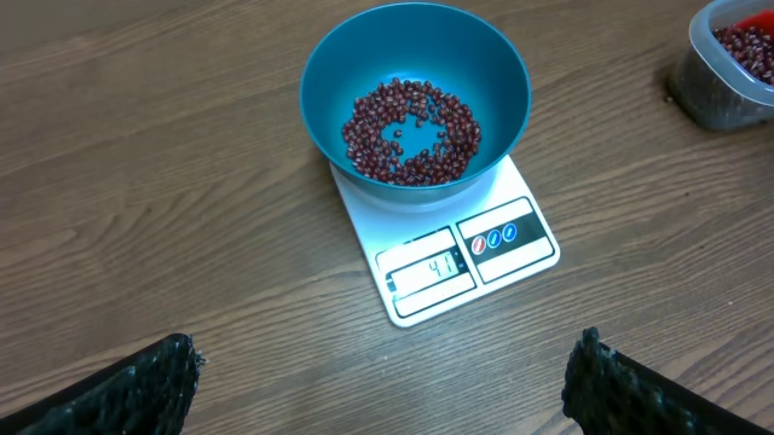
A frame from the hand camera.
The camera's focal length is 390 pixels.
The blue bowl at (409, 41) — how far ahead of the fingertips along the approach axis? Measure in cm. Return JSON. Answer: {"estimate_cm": 30.1}
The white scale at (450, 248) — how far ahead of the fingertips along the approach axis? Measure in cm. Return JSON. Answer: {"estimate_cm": 20.9}
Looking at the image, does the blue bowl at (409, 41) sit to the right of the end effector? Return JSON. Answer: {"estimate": true}
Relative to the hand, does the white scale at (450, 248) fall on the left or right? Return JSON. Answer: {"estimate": "right"}
